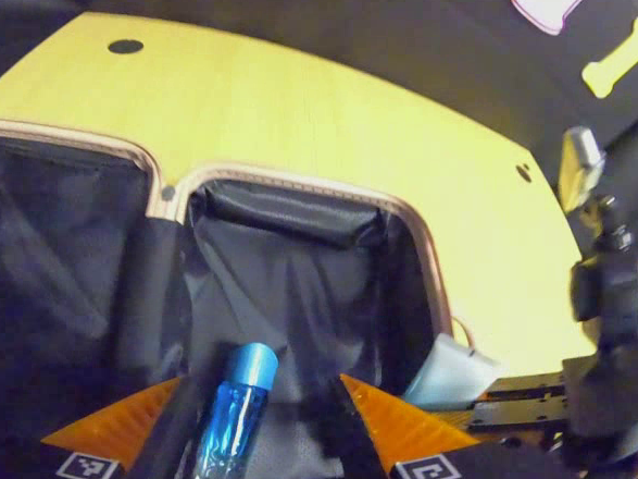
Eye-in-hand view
1. Find the depth of the point at (x=336, y=293). Report lengths in cm.
Its depth is about 32.6 cm.
2. What distance separates the point at (x=36, y=77) from the camera? Report lengths in cm.
Somewhere near 31.7 cm.
3. need distance the point at (x=398, y=21) to the point at (x=220, y=280)
Report lengths in cm.
The distance is about 52.4 cm.
4. What's the depth of the point at (x=14, y=385) in this frame? Report lengths in cm.
That's 15.0 cm.
5. Nearer to camera: the point at (x=220, y=280), or the point at (x=397, y=451)?
The point at (x=397, y=451), it seems.
6. How far away from the viewer does the point at (x=398, y=21) sit? Report lengths in cm.
The camera is 46.1 cm from the point at (x=398, y=21).
